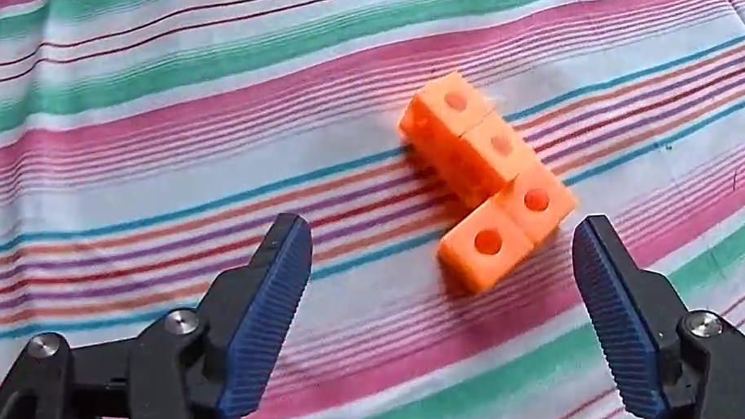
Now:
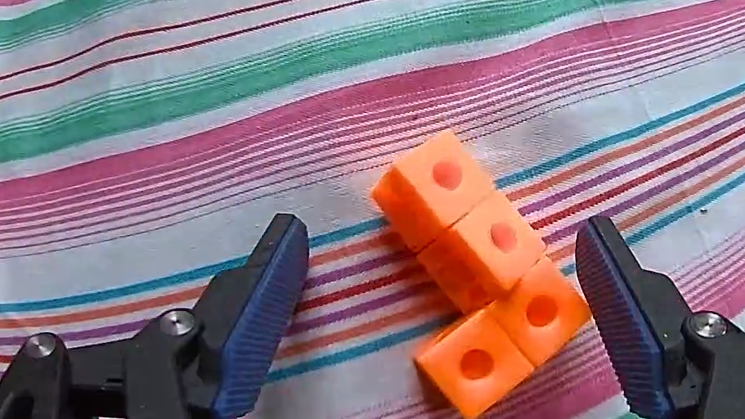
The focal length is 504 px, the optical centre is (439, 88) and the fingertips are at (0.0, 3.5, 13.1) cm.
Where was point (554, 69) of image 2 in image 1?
[540, 35]
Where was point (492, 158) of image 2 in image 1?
[493, 101]
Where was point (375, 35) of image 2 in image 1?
[399, 9]
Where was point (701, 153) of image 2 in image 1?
[665, 103]
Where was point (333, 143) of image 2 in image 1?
[369, 88]
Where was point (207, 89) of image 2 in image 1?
[264, 50]
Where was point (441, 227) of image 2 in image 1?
[453, 137]
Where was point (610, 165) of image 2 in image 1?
[588, 108]
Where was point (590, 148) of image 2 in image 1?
[571, 94]
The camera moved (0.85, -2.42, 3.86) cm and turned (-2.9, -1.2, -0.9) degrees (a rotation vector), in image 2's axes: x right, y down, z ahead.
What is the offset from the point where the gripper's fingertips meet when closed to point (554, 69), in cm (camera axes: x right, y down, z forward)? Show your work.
Match in image 1: (540, 35)
Lens distortion: small
With the camera's turn undone = (540, 35) rotated by (2.9, 1.2, 0.9) degrees = (553, 10)
Disparity in y = 10 - 69 = -59 px
Pixels from centre = 10 - 88 = -78 px
Depth = (focal length * move down - pixels from centre * move ahead) / disparity = (504 * (-2.42) - (-78) * 3.86) / (-59) = (-1219.68 - (-301.08)) / (-59) = -918.6 / (-59) = 15.6 cm
Right of the camera = (x - centre x) * depth / focal length = (554 - 439) * 15.6 / 504 = 3.6 cm
Down from the camera = (y - centre y) * depth / focal length = (69 - 88) * 15.6 / 504 = -0.6 cm
Offset = (right, down, depth) - fingertips = (3.6, -0.6, 15.6) - (0.0, 3.5, 13.1) = (3.6, -4.1, 2.5) cm
Is that point where the fingertips would close? no
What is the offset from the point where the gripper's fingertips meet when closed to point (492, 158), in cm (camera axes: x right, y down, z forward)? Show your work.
Match in image 1: (493, 101)
Lens distortion: small
With the camera's turn undone = (493, 101) rotated by (2.9, 1.2, 0.9) degrees = (504, 76)
Disparity in y = 76 - 158 = -82 px
Pixels from centre = 76 - 88 = -12 px
Depth = (focal length * move down - pixels from centre * move ahead) / disparity = (504 * (-2.42) - (-12) * 3.86) / (-82) = (-1219.68 - (-46.32)) / (-82) = -1173.36 / (-82) = 14.3 cm
Right of the camera = (x - centre x) * depth / focal length = (492 - 439) * 14.3 / 504 = 1.5 cm
Down from the camera = (y - centre y) * depth / focal length = (158 - 88) * 14.3 / 504 = 2.0 cm
Offset = (right, down, depth) - fingertips = (1.5, 2.0, 14.3) - (0.0, 3.5, 13.1) = (1.5, -1.5, 1.2) cm
Is that point where the fingertips would close? no
